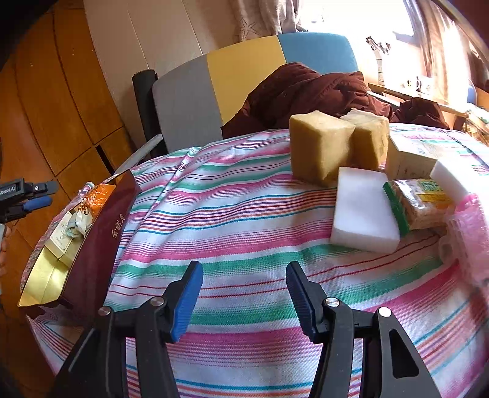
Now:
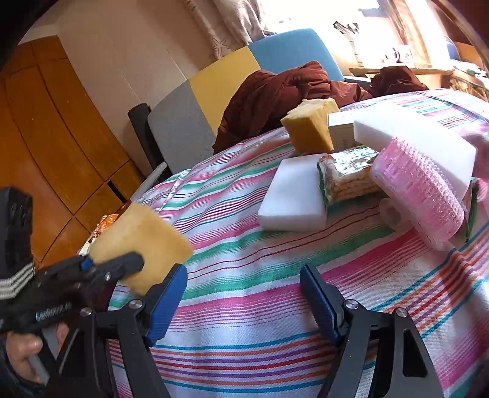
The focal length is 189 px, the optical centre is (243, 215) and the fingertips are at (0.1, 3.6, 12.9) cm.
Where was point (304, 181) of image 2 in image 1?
[373, 199]
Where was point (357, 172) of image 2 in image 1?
[432, 208]
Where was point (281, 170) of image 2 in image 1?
[344, 180]
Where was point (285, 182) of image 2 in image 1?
[353, 195]
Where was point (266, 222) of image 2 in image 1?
[342, 237]
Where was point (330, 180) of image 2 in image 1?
[410, 209]
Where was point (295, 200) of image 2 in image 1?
[370, 219]
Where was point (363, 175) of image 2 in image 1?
[435, 212]
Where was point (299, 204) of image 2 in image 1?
[375, 224]
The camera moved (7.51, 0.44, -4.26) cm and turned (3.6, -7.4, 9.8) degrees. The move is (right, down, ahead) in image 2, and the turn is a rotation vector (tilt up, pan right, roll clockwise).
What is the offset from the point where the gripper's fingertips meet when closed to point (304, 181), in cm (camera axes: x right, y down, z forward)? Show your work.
Same point in image 1: (373, 199)
Lens distortion: too large to triangulate
Estimated depth ≈ 16.8 cm
Right of the camera ≈ 5.7 cm
Down from the camera ≈ -3.1 cm
From the fingertips = (right, down, depth) - fingertips = (5.7, -3.1, 16.8) - (0.1, 3.6, 12.9) = (5.6, -6.7, 3.9) cm
Would closing now pinch that exact spot? no
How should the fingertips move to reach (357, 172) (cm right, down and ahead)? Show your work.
Same point in image 1: (432, 208)
Lens distortion: too large to triangulate
Estimated depth ≈ 11.5 cm
Right of the camera ≈ 8.1 cm
Down from the camera ≈ -3.0 cm
From the fingertips = (right, down, depth) - fingertips = (8.1, -3.0, 11.5) - (0.1, 3.6, 12.9) = (8.0, -6.6, -1.4) cm
Would closing now pinch that exact spot? no
